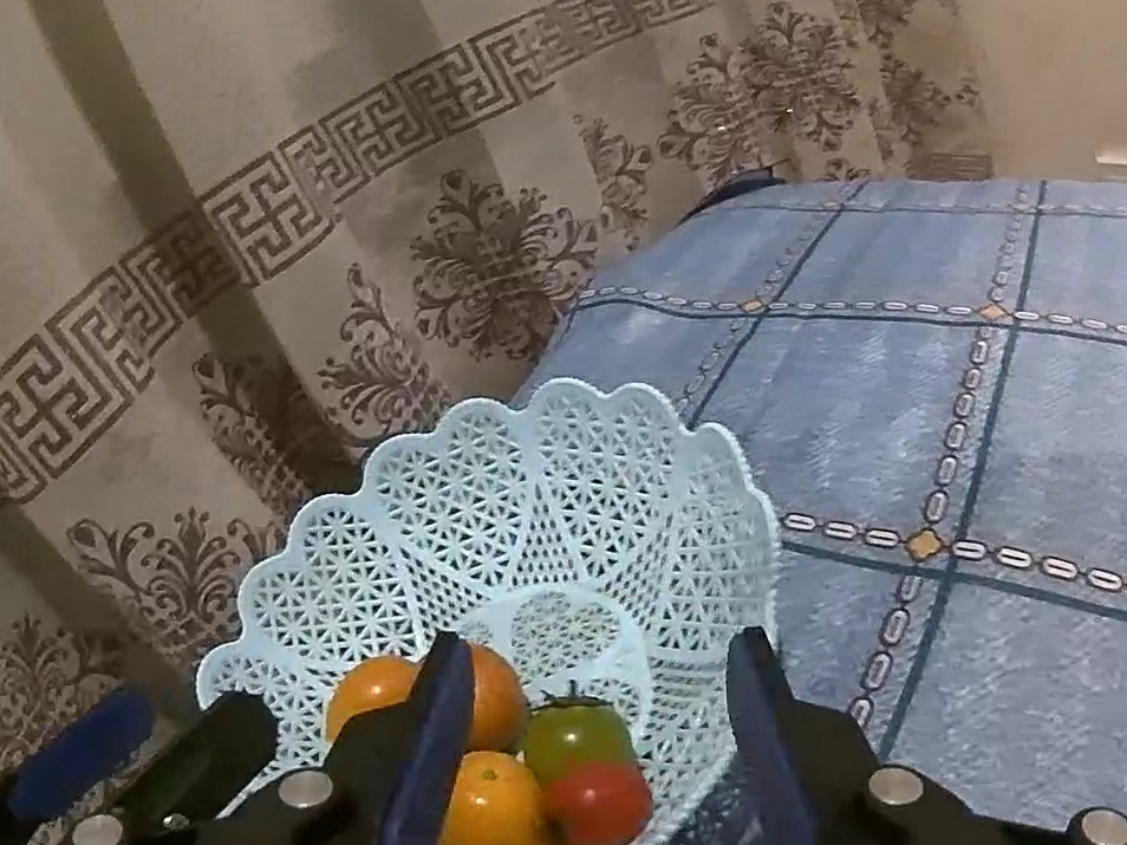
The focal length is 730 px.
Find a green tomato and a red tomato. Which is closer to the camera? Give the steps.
Green tomato: pixel (577, 730), depth ≈ 18.9 cm
Red tomato: pixel (595, 806), depth ≈ 16.5 cm
Comparison: 16.5 < 18.9
Closer to the camera: red tomato
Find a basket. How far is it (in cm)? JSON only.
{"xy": [595, 539], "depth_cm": 27.6}
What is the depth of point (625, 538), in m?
0.267
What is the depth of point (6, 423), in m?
0.212
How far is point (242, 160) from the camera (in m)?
0.263
